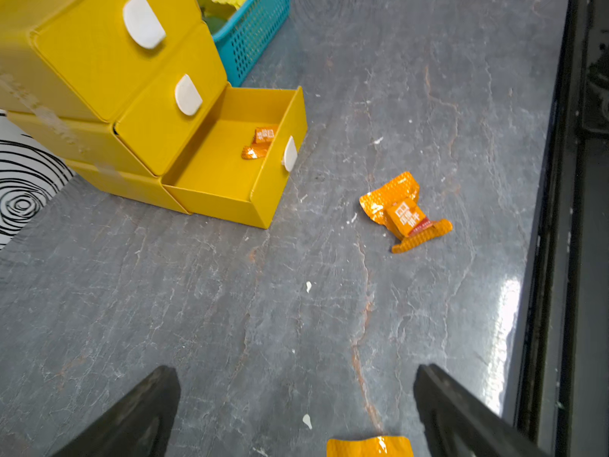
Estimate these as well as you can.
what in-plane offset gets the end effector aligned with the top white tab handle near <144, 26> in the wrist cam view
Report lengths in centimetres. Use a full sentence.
For a straight-on approach to the top white tab handle near <144, 26>, shift the end effector 14.7cm left and 14.3cm up.

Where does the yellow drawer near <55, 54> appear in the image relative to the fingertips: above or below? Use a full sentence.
The yellow drawer near <55, 54> appears above the fingertips in the image.

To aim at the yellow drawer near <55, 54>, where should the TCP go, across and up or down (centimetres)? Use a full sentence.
Centering the claw on the yellow drawer near <55, 54> means moving it 18.9cm left and 11.4cm up.

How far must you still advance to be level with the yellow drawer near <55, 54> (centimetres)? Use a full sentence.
For the fingertips to be even with the yellow drawer near <55, 54>, the arm must advance 17.7cm.

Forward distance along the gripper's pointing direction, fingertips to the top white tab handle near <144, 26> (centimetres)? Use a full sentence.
To be level with the top white tab handle near <144, 26>, the gripper must still advance 24.3cm.

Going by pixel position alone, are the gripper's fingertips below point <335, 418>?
No.

